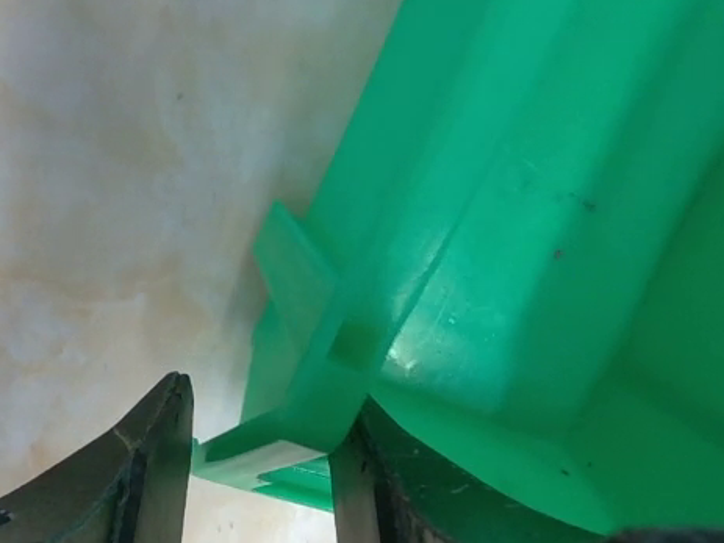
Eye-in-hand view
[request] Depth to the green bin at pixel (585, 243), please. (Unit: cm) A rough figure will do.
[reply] About 19 cm
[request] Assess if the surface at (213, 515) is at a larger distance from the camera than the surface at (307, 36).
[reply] Yes
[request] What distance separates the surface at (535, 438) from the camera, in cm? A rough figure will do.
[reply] About 20 cm
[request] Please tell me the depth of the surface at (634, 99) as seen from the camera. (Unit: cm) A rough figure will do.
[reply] About 18 cm
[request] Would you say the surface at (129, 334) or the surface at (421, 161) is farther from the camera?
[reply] The surface at (129, 334)
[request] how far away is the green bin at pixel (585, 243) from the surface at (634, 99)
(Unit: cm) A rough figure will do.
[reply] About 4 cm
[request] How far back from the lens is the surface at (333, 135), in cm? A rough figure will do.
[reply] About 17 cm
